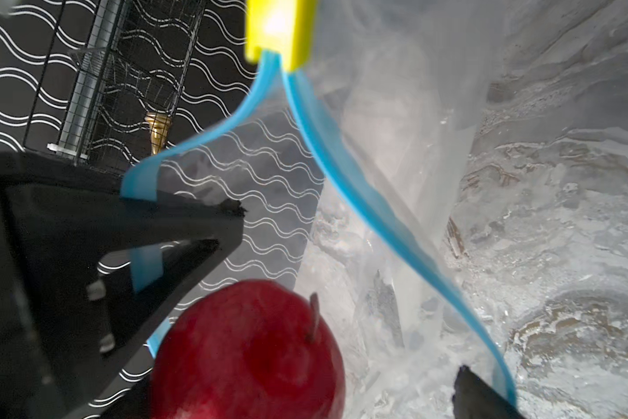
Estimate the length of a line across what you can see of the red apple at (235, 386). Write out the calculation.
Real size ≈ 5.7 cm
Opposite edges: (151, 386), (345, 386)
Size in pixels = 345 − 151 = 194 px
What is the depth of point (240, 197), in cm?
56.3
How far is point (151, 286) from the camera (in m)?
0.115
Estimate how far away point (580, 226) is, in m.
0.226
